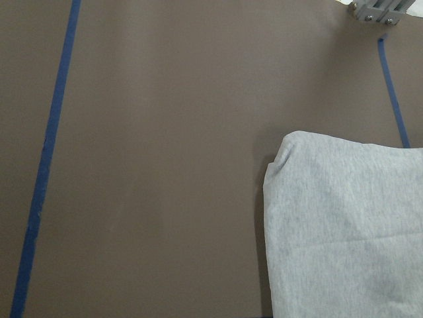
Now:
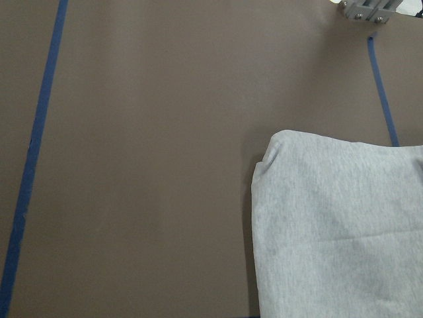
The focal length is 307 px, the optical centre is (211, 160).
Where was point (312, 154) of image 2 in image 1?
[324, 155]
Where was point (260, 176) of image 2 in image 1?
[273, 177]
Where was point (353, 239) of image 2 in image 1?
[365, 240]
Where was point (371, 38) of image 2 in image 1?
[381, 39]
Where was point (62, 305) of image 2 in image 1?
[77, 303]
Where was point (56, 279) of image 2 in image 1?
[71, 278]
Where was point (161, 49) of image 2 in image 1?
[173, 50]
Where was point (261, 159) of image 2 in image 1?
[273, 160]
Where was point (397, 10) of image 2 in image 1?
[407, 12]
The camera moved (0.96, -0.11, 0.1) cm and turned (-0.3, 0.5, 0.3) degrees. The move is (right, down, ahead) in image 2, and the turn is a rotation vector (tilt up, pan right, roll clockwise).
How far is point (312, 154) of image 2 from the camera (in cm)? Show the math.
Match in image 1: (324, 155)
Lens distortion: small
With the camera's turn undone = (324, 155) rotated by (0.3, -0.5, -0.3) degrees = (321, 153)
Shift in x = 321 - 312 = 9 px, too small to triangulate
Depth ~ 31.6 cm
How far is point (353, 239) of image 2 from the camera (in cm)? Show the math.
Match in image 1: (365, 240)
Lens distortion: small
With the camera's turn undone = (365, 240) rotated by (0.3, -0.5, -0.3) degrees = (362, 237)
Shift in x = 362 - 353 = 9 px, too small to triangulate
Depth ~ 31.0 cm
